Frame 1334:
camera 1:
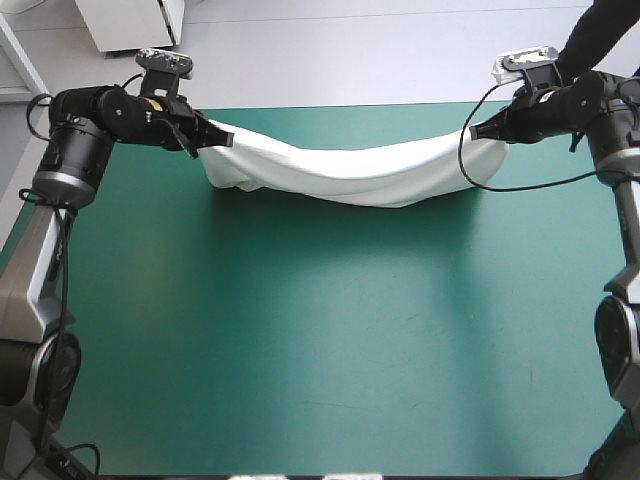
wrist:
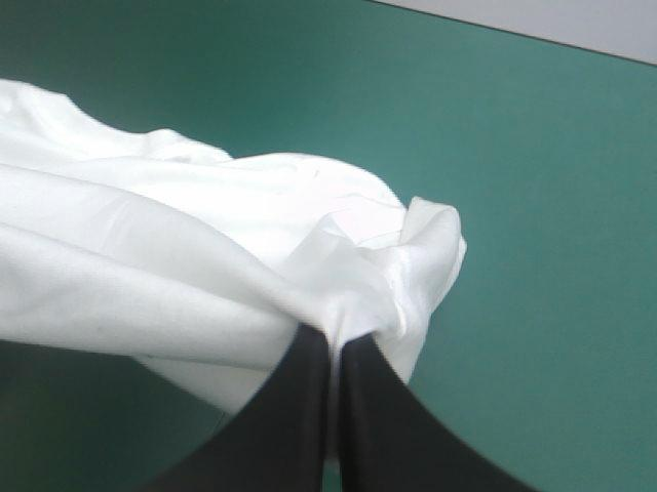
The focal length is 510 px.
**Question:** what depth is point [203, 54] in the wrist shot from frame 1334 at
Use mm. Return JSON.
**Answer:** {"estimate_mm": 409}

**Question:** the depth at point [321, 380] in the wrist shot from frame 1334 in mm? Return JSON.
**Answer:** {"estimate_mm": 91}

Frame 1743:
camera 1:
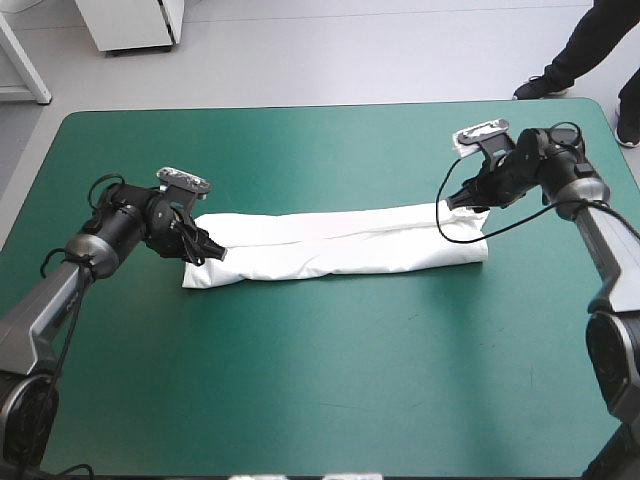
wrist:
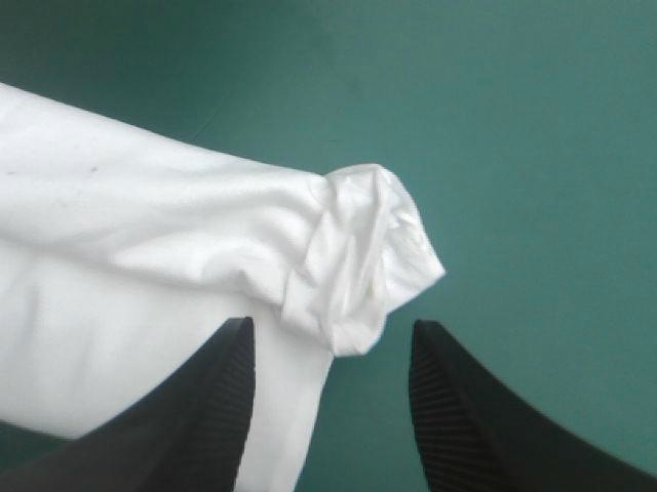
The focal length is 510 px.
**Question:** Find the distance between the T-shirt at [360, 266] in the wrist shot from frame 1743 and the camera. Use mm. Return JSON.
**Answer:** {"estimate_mm": 181}

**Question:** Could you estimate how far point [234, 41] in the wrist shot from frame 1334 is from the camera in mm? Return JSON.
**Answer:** {"estimate_mm": 412}

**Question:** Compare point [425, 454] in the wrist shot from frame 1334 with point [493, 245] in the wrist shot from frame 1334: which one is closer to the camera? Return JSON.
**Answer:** {"estimate": "point [425, 454] in the wrist shot from frame 1334"}

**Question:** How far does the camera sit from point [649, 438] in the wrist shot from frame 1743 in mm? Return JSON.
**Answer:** {"estimate_mm": 227}

